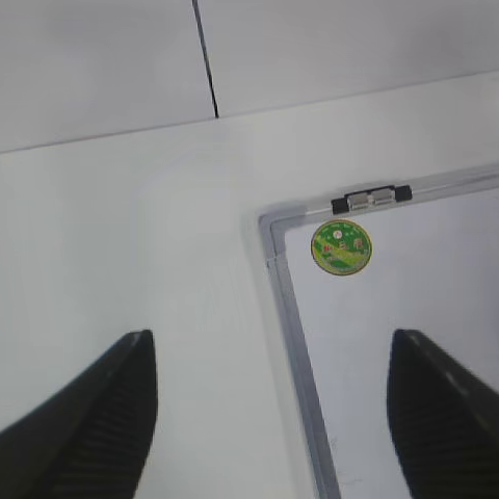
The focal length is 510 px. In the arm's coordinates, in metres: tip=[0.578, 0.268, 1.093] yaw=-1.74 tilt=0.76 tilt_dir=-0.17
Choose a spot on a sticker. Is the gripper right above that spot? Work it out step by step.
Sticker: at (341, 245)
Going straight down, the gripper lands at: (266, 423)
Error right in the picture ≈ 0.066 m
Error up in the picture ≈ 0.147 m
Picture right, in the arm's axes = (cos(yaw), sin(yaw)) = (cos(-1.74), sin(-1.74)) = (-0.168, -0.986)
Picture up, in the arm's axes = (-sin(yaw), cos(yaw)) = (0.986, -0.168)
Move = error right × picture right + error up × picture up = 0.066 × (-0.168, -0.986) + 0.147 × (0.986, -0.168) = (0.134, -0.090) m
Goal = tip + move = (0.578, 0.268) + (0.134, -0.090) = (0.712, 0.178) m
Distance to move = √(0.134² + (-0.090)²) = 0.161 m
Lined up (within 0.02 m)? 0.161 ≥ 0.02, so no
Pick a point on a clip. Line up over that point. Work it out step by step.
Clip: at (372, 198)
Going straight down, the gripper lands at: (266, 423)
Error right in the picture ≈ 0.096 m
Error up in the picture ≈ 0.193 m
Picture right, in the arm's axes = (cos(yaw), sin(yaw)) = (cos(-1.74), sin(-1.74)) = (-0.168, -0.986)
Picture up, in the arm's axes = (-sin(yaw), cos(yaw)) = (0.986, -0.168)
Move = error right × picture right + error up × picture up = 0.096 × (-0.168, -0.986) + 0.193 × (0.986, -0.168) = (0.174, -0.127) m
Goal = tip + move = (0.578, 0.268) + (0.174, -0.127) = (0.752, 0.141) m
Distance to move = √(0.174² + (-0.127)²) = 0.215 m
Lined up before moving (within 0.02 m)? 0.215 ≥ 0.02, so no
